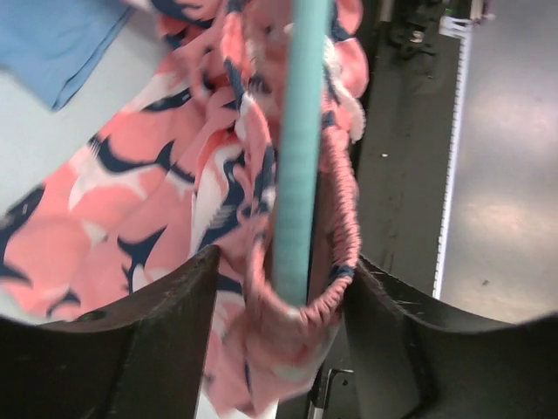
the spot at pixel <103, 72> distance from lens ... 15.3 inches
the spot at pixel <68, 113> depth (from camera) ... 14.8 inches
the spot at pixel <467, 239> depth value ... 16.7 inches
